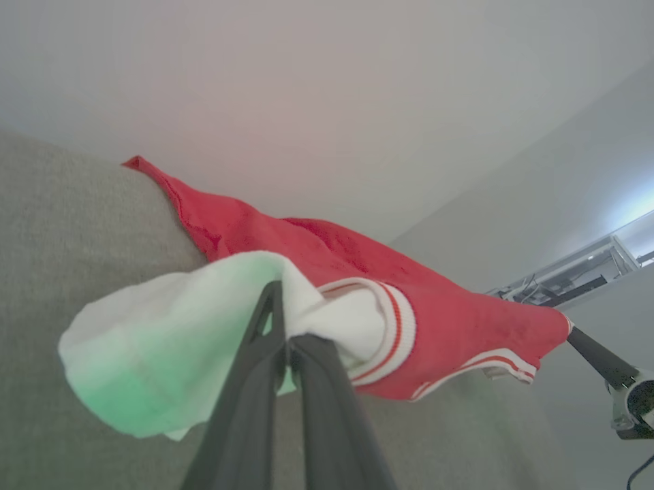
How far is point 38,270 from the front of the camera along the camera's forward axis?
15.3 centimetres

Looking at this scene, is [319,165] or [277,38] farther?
[319,165]

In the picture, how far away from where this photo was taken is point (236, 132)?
0.417 m

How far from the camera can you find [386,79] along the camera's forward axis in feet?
1.423

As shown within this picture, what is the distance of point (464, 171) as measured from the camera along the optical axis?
63.5 cm

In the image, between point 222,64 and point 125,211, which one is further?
point 222,64

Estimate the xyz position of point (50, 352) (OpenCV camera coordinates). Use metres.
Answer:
(-0.126, 0.049, 0.135)

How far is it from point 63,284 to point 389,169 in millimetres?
493

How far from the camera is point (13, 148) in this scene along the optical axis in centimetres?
19.0

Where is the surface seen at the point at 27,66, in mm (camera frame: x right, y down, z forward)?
(-279, -169, 280)

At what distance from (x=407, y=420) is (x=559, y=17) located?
52.3 cm

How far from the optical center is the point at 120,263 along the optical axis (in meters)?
0.191

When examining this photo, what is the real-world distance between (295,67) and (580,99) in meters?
0.503

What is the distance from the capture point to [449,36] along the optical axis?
0.418m

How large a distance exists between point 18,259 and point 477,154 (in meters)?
0.642

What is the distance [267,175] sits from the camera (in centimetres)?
48.7

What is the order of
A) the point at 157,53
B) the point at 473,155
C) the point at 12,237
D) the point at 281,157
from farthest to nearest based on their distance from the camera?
the point at 473,155 > the point at 281,157 > the point at 157,53 > the point at 12,237

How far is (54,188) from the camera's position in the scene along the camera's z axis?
0.193 metres

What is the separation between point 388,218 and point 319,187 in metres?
0.186

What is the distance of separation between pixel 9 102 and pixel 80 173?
0.615ft

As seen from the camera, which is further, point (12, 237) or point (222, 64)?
point (222, 64)

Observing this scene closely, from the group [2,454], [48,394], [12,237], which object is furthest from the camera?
[12,237]

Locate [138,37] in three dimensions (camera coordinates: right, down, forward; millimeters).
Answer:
(-178, -198, 300)
